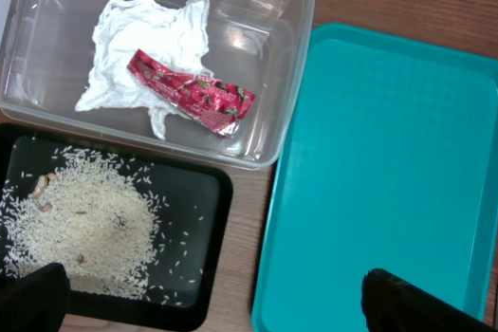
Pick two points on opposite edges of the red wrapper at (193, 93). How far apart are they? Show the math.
Actual size ~ 13.3 cm
Opposite edges: (130, 61), (243, 118)
Size in pixels = sqrt((243 - 130)**2 + (118 - 61)**2) = 127 px
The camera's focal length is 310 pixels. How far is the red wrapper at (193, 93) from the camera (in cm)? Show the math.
Distance = focal length * actual size / size in pixels = 310 * 13.3 / 127 = 32.5 cm
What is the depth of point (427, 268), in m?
0.404
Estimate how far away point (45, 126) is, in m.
0.356
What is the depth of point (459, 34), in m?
0.408
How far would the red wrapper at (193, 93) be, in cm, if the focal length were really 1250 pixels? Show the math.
Distance = focal length * actual size / size in pixels = 1250 * 13.3 / 127 = 130.9 cm
